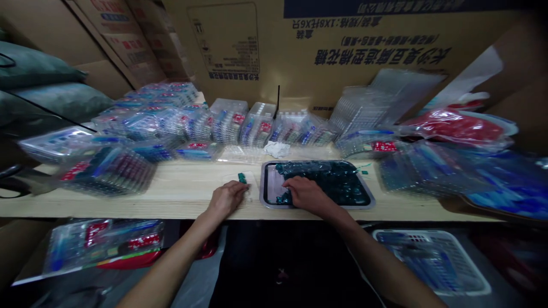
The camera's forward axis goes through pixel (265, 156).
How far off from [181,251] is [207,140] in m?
0.469

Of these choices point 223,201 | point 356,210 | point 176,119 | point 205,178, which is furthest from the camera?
point 176,119

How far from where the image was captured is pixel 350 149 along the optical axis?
1.462 ft

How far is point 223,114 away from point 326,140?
0.411 meters

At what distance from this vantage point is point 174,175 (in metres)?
0.476

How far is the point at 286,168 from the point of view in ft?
1.405

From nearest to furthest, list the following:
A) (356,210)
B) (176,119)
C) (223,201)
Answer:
1. (223,201)
2. (356,210)
3. (176,119)

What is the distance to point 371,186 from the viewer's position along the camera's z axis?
1.359 feet

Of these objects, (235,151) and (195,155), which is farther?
(235,151)

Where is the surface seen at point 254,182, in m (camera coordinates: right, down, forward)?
(-0.036, 0.113, 0.438)

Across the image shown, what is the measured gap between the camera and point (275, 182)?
0.441 meters

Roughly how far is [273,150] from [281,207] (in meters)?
0.241

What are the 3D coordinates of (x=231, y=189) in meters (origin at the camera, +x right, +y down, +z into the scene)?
(-0.085, 0.111, 0.337)

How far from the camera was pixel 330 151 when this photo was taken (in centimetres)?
53.2

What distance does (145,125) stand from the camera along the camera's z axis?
560mm

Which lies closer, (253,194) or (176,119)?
(253,194)

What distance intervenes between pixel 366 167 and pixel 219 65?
784 mm

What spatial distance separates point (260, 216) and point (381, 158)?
484 millimetres

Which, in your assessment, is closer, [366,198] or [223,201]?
[223,201]

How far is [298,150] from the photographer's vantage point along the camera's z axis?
488 millimetres

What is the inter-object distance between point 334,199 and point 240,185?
0.264m

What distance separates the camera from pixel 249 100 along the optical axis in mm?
673

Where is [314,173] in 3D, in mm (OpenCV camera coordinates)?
(151, 74, 429)
